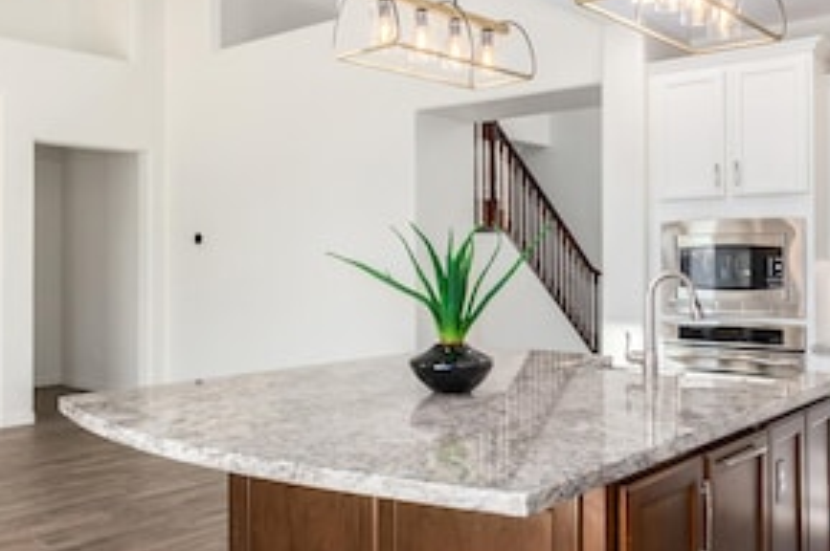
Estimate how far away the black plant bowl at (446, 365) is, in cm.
263.5
